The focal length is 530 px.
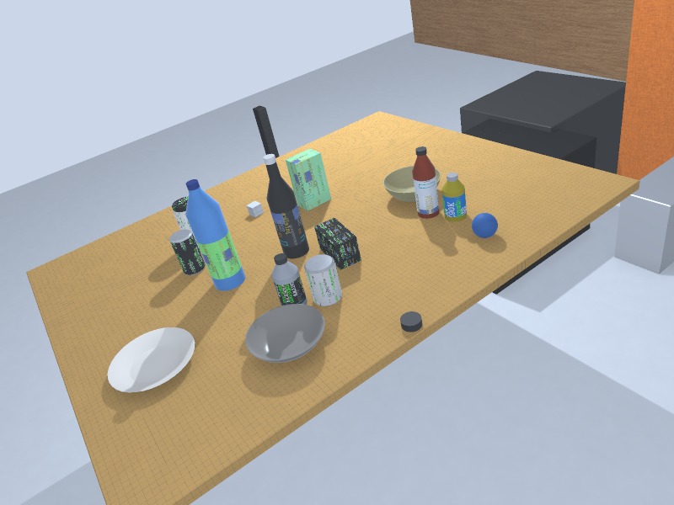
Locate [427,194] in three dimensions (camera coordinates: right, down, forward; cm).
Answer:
(25.5, -16.5, 150.5)

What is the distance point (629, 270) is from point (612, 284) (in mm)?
127

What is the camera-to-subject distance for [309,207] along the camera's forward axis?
172.9cm

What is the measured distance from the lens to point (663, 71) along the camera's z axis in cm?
244.5

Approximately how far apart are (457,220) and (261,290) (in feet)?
1.906

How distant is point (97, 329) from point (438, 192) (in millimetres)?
1061

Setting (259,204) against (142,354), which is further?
(259,204)

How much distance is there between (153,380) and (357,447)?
962 mm

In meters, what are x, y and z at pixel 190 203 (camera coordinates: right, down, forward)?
(-0.363, -0.122, 1.325)

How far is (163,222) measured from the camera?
1.873 metres

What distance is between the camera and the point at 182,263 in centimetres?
152.9

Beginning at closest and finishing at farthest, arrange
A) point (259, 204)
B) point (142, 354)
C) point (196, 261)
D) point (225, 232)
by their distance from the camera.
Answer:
point (142, 354) < point (225, 232) < point (196, 261) < point (259, 204)

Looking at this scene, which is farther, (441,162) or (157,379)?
(441,162)

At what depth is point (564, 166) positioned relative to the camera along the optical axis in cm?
164.4

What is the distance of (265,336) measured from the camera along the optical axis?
1246 mm

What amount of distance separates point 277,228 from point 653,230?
5.590 feet

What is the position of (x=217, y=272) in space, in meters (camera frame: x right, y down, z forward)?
(-0.317, 0.053, 1.418)

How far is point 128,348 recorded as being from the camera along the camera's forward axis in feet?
4.263

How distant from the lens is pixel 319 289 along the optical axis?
127.7 cm

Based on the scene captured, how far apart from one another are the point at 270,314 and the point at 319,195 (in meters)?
0.580

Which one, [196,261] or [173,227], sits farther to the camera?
[173,227]

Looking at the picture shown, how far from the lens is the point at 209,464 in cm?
99.6

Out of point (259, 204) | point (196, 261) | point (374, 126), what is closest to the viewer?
point (196, 261)
